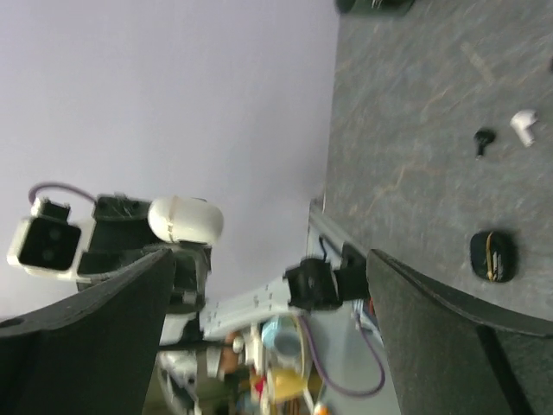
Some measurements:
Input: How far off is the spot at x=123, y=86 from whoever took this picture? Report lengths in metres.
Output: about 0.678m
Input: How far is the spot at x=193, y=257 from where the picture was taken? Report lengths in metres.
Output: about 0.231m
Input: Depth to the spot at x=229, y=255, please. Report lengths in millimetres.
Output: about 870mm
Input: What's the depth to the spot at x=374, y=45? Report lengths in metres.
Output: about 0.556m
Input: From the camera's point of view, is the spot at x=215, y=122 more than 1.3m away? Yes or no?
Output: no
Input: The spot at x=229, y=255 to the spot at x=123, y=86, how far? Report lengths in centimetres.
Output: about 45.6cm
